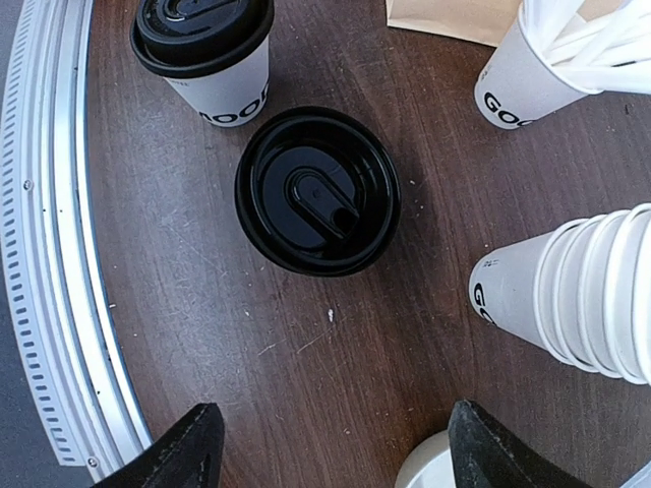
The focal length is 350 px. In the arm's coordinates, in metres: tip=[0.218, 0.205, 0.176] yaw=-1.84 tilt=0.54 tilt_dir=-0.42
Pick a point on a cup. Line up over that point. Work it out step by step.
Cup: at (206, 46)
Going straight down, the gripper lands at: (316, 339)
Error right in the picture: about -0.060 m
Error up in the picture: about 0.162 m
Picture right, in the arm's axes = (cos(yaw), sin(yaw)) = (cos(-1.84), sin(-1.84)) = (-0.266, -0.964)
Picture up, in the arm's axes = (-sin(yaw), cos(yaw)) = (0.964, -0.266)
Move = error right * picture right + error up * picture up = -0.060 * (-0.266, -0.964) + 0.162 * (0.964, -0.266) = (0.172, 0.015) m
Target = tip + move = (0.218, 0.205) + (0.172, 0.015) = (0.390, 0.220) m
Distance to move = sqrt(0.172^2 + 0.015^2) = 0.173 m
Already lined up (within 0.02 m)? 0.173 >= 0.02, so no
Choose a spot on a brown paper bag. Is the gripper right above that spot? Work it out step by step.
Brown paper bag: at (478, 20)
Going straight down, the gripper lands at: (316, 339)
Error right in the picture: about 0.152 m
Error up in the picture: about 0.280 m
Picture right, in the arm's axes = (cos(yaw), sin(yaw)) = (cos(-1.84), sin(-1.84)) = (-0.266, -0.964)
Picture up, in the arm's axes = (-sin(yaw), cos(yaw)) = (0.964, -0.266)
Move = error right * picture right + error up * picture up = 0.152 * (-0.266, -0.964) + 0.280 * (0.964, -0.266) = (0.229, -0.221) m
Target = tip + move = (0.218, 0.205) + (0.229, -0.221) = (0.447, -0.016) m
Distance to move = sqrt(0.229^2 + (-0.221)^2) = 0.318 m
Lined up (within 0.02 m)? 0.318 >= 0.02, so no
